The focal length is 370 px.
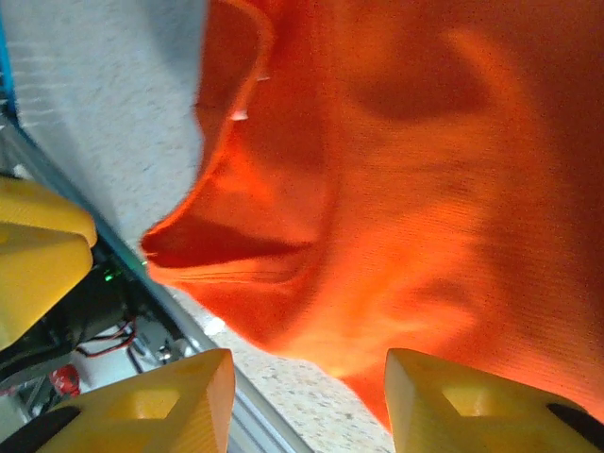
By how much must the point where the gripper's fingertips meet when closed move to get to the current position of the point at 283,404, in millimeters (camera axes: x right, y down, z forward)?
(-16, 92, 175)

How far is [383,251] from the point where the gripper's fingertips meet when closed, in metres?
0.046

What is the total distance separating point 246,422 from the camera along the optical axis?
317 mm

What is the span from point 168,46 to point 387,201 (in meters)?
0.181

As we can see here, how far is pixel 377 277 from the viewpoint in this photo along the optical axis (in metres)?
0.126

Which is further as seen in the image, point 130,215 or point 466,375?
point 130,215

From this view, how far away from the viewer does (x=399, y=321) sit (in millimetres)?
131

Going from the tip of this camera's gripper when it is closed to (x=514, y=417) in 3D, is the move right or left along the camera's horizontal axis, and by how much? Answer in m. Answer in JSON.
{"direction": "right", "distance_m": 0.033}

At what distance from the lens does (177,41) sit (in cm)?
21.2

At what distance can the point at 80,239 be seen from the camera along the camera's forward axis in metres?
0.133

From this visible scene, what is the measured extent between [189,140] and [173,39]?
5.9 centimetres

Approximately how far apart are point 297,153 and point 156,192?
0.576ft

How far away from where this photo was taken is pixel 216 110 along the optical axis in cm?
16.4

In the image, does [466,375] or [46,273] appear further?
[46,273]

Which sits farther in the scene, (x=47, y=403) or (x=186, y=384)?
(x=47, y=403)

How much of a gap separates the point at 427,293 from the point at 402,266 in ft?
0.041

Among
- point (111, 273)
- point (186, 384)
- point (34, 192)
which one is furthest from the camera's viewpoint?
point (111, 273)

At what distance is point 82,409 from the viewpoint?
64 mm

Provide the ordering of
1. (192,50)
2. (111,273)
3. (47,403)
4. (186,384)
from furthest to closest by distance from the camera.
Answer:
(47,403)
(111,273)
(192,50)
(186,384)

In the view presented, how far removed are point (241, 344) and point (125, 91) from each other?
20.7 centimetres

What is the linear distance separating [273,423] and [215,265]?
178mm

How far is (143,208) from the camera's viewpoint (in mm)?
310

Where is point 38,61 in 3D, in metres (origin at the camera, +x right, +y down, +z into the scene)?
(-0.258, -0.164, 0.356)

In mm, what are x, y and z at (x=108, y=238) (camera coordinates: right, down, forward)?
(-200, 8, 376)

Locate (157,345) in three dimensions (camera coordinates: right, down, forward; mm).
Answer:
(-149, 117, 373)

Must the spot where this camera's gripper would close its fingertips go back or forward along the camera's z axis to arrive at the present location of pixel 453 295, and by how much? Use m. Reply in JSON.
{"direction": "forward", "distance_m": 0.025}

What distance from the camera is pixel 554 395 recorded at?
6.5 cm
